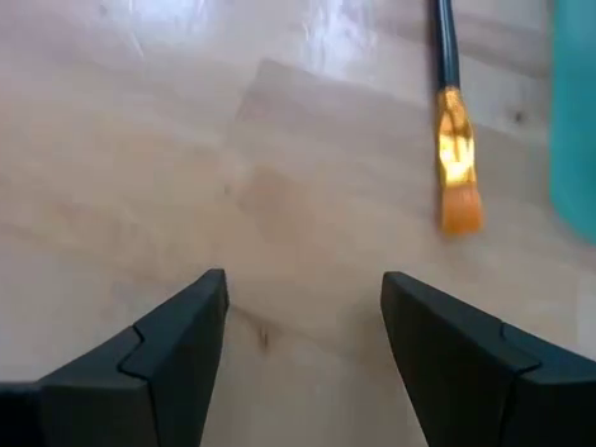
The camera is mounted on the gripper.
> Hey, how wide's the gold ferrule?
10 mm
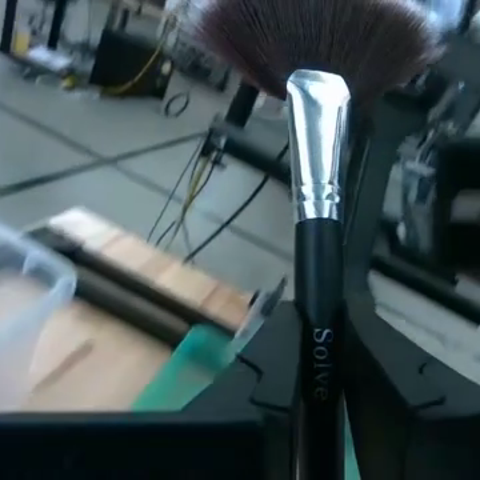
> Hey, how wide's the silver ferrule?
13 mm
